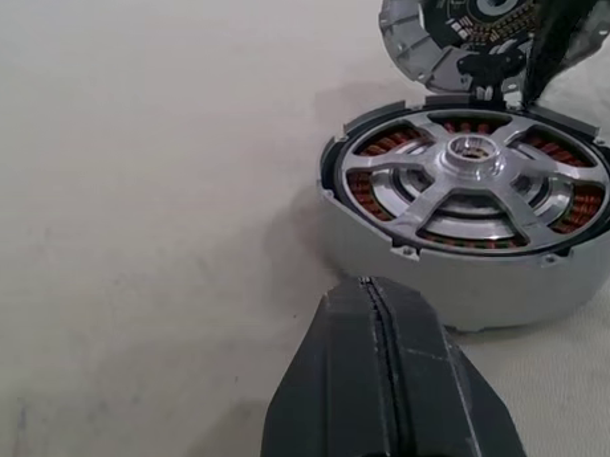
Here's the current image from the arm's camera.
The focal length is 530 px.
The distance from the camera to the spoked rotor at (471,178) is 16.0 centimeters.
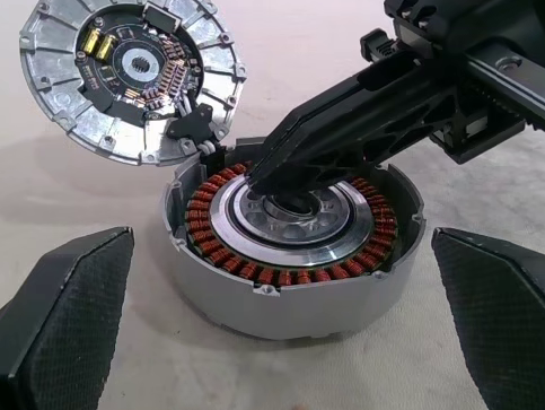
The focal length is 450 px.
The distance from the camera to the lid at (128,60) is 18.3 centimeters.
